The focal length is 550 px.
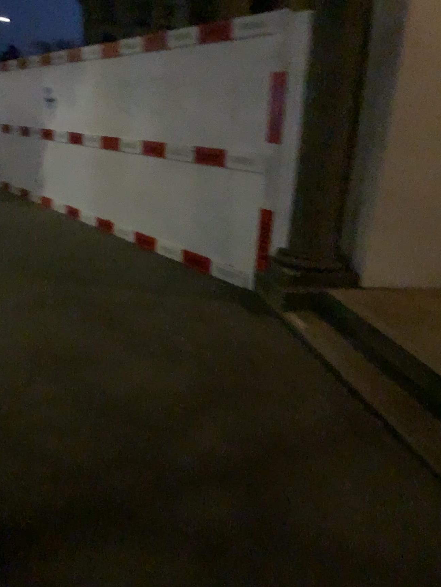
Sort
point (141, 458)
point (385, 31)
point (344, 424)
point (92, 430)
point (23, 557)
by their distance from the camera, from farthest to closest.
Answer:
point (385, 31), point (344, 424), point (92, 430), point (141, 458), point (23, 557)

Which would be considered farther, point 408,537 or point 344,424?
point 344,424

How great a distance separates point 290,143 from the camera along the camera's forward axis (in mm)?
3985

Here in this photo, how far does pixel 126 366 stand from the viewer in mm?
3080

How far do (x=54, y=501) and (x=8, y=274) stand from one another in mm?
3043

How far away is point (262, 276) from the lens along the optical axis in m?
4.27

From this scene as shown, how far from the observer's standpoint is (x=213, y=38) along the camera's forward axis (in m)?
4.52

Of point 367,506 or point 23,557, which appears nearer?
point 23,557

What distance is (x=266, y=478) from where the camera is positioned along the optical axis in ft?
7.15

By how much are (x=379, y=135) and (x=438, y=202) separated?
681 millimetres

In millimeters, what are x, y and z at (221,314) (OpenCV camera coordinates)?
(4, 155, 3945)

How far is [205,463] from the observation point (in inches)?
88.5

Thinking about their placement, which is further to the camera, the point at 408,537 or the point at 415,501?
the point at 415,501

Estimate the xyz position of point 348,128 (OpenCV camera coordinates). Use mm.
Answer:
(898, -1155, 3762)

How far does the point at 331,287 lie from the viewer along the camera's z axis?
4.02m

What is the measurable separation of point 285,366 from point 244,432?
30.3 inches

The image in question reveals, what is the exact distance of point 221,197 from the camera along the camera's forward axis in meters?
4.78

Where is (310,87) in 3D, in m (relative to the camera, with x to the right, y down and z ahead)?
(0.63, -1.43, 3.74)

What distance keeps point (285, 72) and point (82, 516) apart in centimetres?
328

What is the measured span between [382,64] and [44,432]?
10.5ft

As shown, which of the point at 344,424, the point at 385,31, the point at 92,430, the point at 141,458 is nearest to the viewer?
the point at 141,458

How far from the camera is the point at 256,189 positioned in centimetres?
443

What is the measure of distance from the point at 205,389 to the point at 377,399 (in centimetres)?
89
